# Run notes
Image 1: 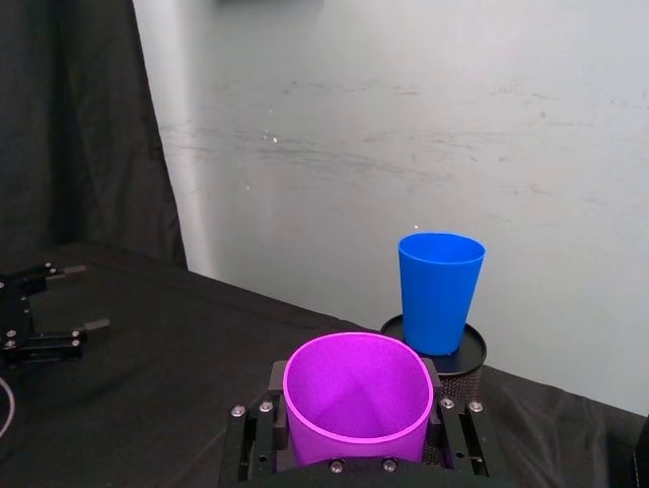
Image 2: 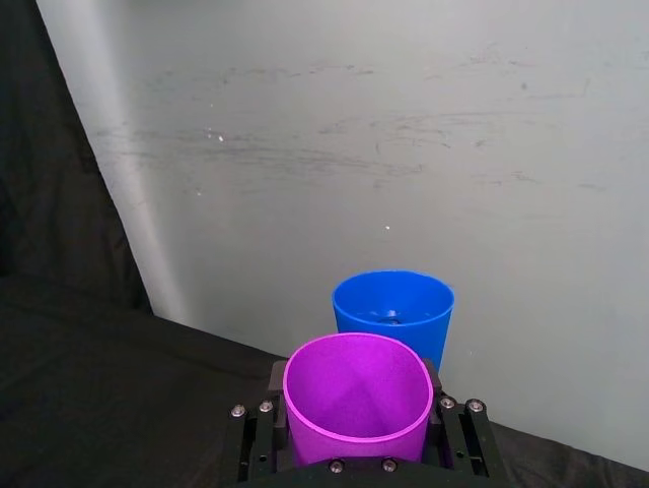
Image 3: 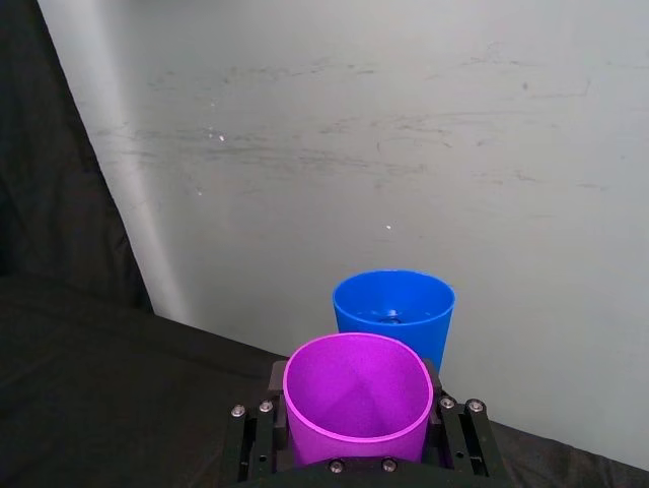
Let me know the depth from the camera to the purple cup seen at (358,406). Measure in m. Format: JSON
{"answer_m": 0.151}
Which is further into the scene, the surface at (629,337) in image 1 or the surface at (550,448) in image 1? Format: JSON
{"answer": "surface at (629,337) in image 1"}
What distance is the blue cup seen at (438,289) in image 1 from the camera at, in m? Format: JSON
{"answer_m": 0.280}
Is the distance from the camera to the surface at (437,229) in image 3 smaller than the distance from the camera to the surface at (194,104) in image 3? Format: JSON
{"answer": true}
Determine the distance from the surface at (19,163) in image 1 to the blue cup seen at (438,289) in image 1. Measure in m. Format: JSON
{"answer_m": 0.792}
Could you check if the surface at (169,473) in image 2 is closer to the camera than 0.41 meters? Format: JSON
{"answer": true}
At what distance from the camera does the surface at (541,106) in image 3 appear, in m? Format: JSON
{"answer_m": 0.485}
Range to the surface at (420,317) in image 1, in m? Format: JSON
{"answer_m": 0.299}
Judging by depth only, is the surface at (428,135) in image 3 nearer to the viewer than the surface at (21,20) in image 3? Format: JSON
{"answer": true}
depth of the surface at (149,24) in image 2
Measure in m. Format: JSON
{"answer_m": 0.702}
